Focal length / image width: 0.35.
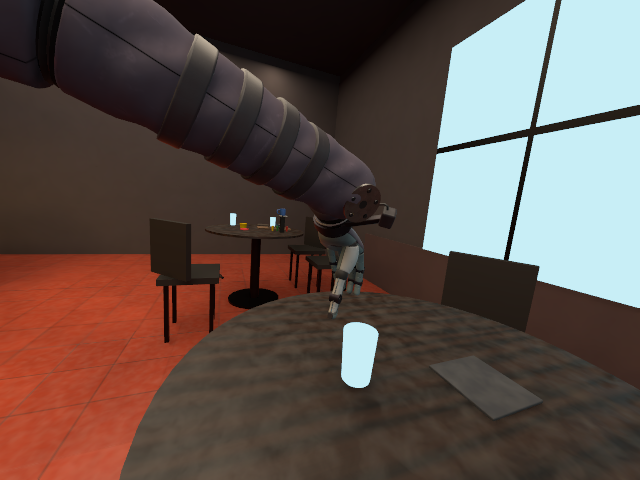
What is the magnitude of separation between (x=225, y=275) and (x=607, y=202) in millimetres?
3648

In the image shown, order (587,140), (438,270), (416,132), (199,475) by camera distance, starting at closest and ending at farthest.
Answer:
(199,475) < (587,140) < (438,270) < (416,132)

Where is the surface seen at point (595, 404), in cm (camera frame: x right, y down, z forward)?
(52.3, 31.2, 46.2)

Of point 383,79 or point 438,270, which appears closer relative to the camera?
point 438,270

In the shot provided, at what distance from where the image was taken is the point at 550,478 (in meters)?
0.322

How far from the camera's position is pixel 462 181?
224.0 cm

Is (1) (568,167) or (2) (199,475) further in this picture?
(1) (568,167)

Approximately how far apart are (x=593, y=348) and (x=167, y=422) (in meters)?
2.163

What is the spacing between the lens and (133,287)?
273.5 cm

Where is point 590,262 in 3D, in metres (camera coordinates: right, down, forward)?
(1.609, 0.134, 1.448)

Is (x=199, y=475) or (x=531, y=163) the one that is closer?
(x=199, y=475)

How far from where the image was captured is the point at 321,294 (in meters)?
0.902

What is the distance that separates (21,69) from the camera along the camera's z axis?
123 millimetres

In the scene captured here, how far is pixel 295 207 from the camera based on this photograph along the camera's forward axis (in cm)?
495.0

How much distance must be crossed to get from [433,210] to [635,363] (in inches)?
65.15

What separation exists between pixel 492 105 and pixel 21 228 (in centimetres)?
604.0

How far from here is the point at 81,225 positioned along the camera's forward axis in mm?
3781

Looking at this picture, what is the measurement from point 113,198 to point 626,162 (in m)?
5.569

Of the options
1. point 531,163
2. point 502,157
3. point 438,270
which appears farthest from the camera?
point 438,270

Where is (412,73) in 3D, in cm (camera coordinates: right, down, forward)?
(111.4, -200.6, 293.1)

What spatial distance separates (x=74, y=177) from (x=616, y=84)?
582.2cm

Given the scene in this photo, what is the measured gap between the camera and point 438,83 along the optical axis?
256.7 cm

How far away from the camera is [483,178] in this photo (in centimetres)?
205.8
